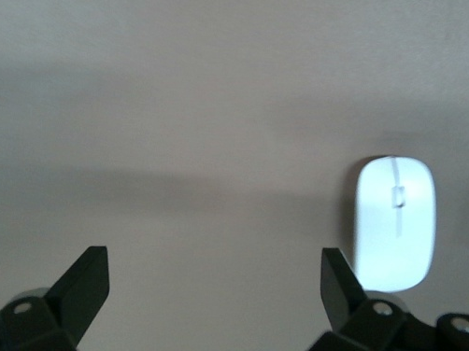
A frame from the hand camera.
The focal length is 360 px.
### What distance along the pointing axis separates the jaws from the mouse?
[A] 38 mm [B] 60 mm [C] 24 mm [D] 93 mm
D

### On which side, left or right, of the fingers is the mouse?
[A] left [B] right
B

